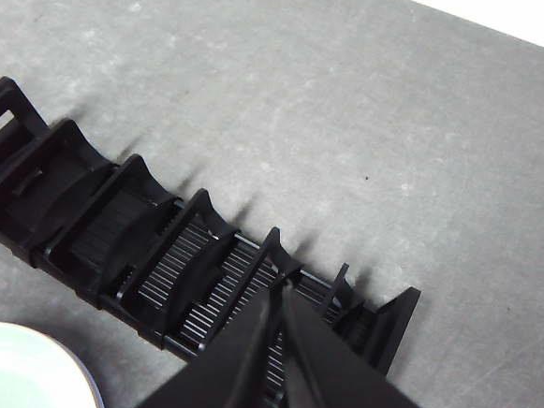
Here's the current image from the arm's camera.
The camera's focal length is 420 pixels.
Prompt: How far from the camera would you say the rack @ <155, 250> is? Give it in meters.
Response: 0.306 metres

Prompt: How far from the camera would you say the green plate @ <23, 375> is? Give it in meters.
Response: 0.328 metres

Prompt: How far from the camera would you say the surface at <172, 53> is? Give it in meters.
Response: 0.502 metres

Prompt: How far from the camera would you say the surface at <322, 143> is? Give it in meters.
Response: 0.444 metres

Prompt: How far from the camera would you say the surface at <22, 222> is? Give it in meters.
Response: 0.367 metres

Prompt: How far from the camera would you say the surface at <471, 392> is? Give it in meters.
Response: 0.332 metres

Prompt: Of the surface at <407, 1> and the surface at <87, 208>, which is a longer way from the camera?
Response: the surface at <407, 1>

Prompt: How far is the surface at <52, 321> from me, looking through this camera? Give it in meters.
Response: 0.354 metres

